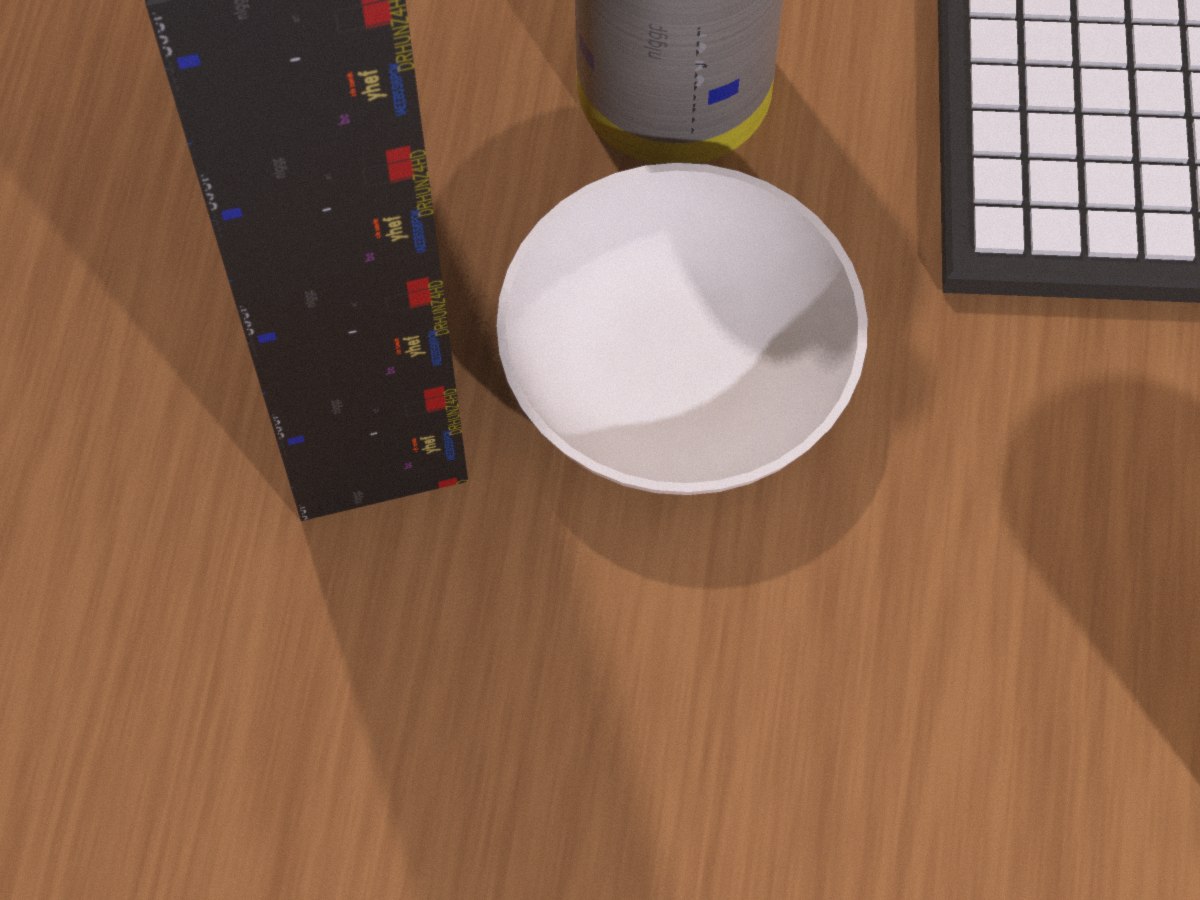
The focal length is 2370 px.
| camera depth of the bowl at [682, 328] | 0.80 m |
| the bowl at [682, 328] → pixel [796, 658] length | 0.12 m |
| range to pixel [371, 478] | 0.76 m |
| pixel [431, 720] range from camera | 0.74 m |
| sensor-to-pixel [796, 658] distance | 0.75 m |
| depth to pixel [382, 788] | 0.73 m |
